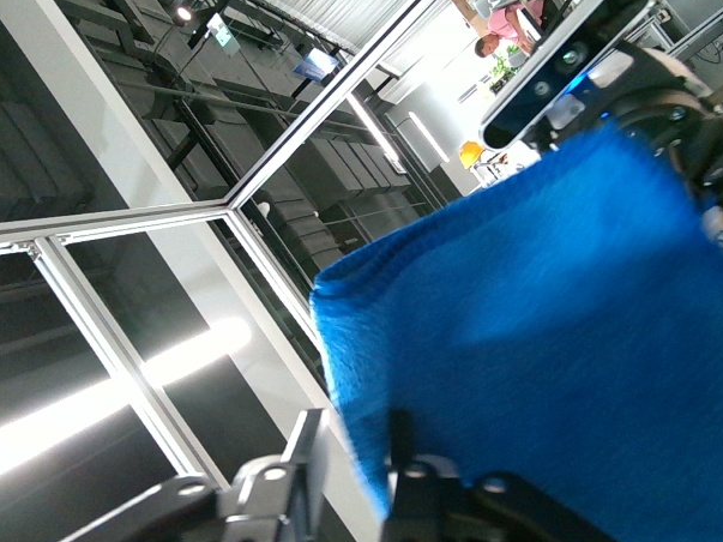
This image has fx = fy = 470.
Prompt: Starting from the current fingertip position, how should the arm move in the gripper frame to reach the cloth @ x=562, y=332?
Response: Right by 2.4 inches, up by 1.7 inches and back by 1.1 inches

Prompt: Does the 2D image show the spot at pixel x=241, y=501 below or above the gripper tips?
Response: Below

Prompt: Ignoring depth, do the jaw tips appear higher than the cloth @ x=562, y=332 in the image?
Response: No

